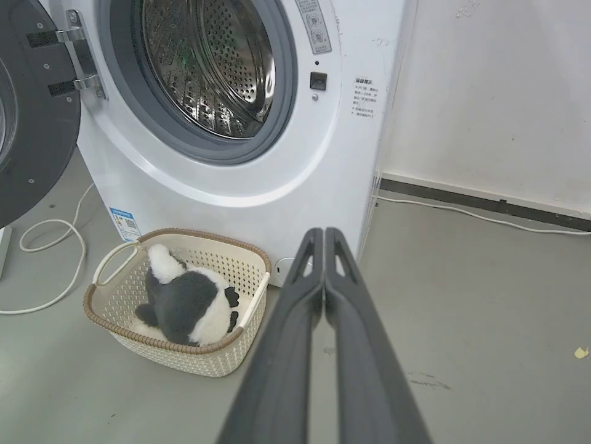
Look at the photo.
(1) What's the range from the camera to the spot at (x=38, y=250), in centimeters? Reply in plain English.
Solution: The depth is 84.5 cm.
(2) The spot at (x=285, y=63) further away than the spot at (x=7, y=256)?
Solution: nope
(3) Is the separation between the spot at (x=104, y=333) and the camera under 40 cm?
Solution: nope
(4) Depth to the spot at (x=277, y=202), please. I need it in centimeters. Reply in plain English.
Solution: It's roughly 53.8 cm from the lens.
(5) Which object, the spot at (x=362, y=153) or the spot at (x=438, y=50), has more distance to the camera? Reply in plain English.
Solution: I'd go with the spot at (x=438, y=50).
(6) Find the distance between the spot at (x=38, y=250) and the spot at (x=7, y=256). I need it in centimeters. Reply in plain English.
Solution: About 7.7 cm apart.
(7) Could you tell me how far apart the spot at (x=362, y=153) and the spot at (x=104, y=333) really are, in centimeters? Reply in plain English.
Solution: Around 63.7 cm.
